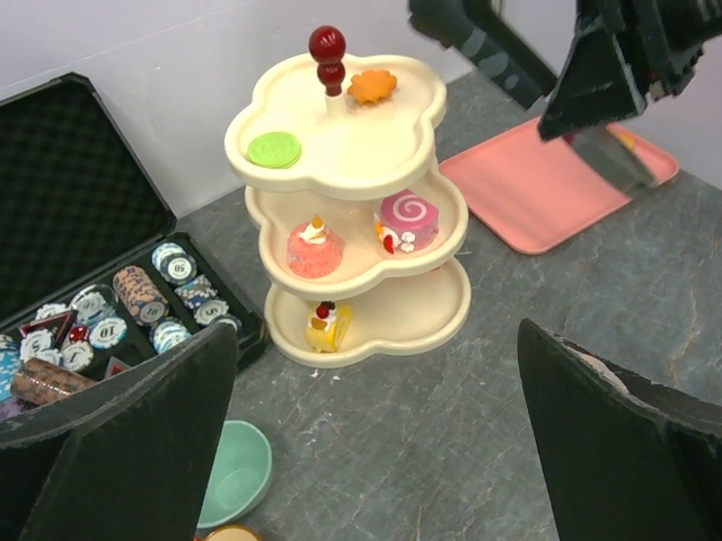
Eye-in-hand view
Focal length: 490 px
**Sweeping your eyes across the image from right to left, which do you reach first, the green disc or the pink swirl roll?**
the pink swirl roll

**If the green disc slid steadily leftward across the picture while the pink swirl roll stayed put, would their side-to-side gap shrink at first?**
no

